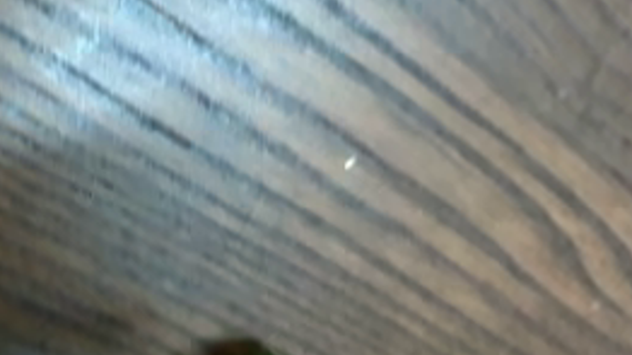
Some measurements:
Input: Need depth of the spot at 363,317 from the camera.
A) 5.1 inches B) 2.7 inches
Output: A
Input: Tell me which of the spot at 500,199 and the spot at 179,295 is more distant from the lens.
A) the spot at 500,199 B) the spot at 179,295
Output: A
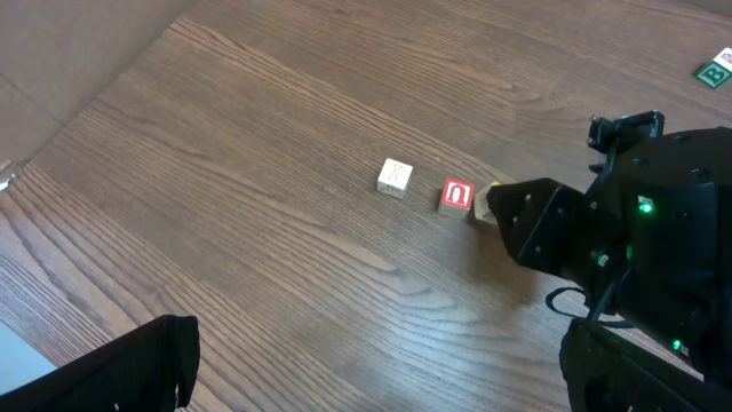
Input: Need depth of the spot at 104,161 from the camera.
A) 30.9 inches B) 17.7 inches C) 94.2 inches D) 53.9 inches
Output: B
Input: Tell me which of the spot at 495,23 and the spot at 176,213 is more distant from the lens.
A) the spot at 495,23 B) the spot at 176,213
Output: A
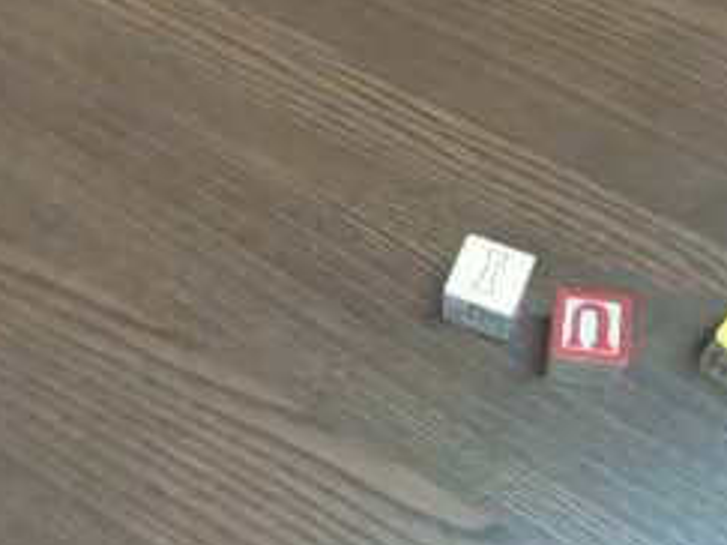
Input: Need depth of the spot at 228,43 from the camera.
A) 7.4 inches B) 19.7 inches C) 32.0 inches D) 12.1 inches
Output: B
